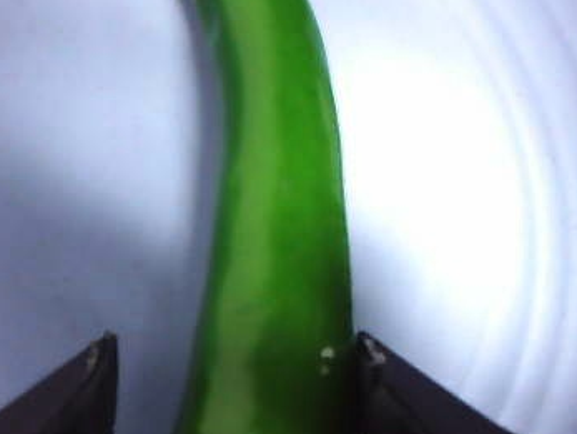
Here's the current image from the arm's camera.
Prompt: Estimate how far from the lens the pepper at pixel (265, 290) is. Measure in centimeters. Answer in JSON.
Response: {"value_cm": 13.4}

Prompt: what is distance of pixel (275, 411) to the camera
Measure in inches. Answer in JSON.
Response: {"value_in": 4.9}

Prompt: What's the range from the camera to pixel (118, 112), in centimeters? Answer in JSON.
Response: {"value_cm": 18.3}

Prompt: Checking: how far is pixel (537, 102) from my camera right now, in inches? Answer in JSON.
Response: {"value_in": 7.8}

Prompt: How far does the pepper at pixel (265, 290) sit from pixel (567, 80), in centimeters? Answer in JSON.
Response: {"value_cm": 10.9}

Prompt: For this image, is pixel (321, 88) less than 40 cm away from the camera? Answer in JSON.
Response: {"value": true}

